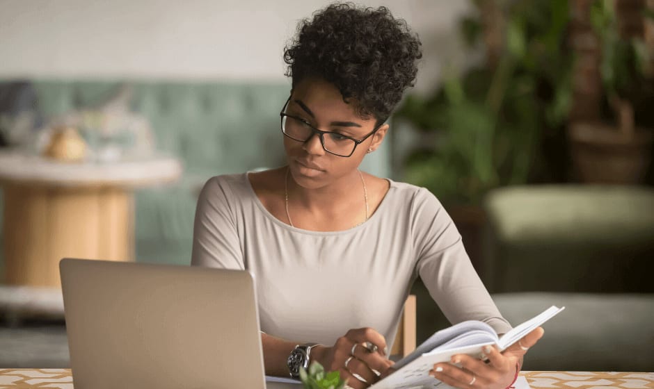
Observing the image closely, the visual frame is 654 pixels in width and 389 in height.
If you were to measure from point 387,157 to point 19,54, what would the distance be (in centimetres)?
245

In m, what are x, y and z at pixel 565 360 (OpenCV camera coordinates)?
(0.57, 0.40, 3.92)

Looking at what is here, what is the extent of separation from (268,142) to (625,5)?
231 centimetres

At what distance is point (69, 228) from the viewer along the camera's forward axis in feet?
24.8

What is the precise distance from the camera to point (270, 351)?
278cm

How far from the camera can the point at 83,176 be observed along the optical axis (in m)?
7.11

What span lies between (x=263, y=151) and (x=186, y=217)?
87 cm

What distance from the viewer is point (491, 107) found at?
9.86 meters

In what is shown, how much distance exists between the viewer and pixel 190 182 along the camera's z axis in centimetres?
942

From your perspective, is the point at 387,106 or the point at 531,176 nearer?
the point at 387,106

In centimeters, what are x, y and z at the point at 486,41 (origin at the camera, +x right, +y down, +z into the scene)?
(99, -95, 1006)

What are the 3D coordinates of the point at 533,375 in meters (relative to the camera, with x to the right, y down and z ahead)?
(0.35, 0.31, 2.79)

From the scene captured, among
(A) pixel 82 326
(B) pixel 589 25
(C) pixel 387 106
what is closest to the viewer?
(A) pixel 82 326

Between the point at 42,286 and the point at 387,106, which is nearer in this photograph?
the point at 387,106

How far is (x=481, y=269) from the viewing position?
9328 mm

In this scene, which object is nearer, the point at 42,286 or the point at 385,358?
the point at 385,358

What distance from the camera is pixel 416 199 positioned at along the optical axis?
326 centimetres

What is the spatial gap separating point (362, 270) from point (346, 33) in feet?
1.84

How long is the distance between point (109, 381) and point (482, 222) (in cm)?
749

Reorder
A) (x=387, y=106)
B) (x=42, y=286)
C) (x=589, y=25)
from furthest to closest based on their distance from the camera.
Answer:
(x=589, y=25) > (x=42, y=286) > (x=387, y=106)

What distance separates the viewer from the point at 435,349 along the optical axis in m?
2.15

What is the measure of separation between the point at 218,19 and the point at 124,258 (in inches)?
110

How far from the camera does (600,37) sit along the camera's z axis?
344 inches
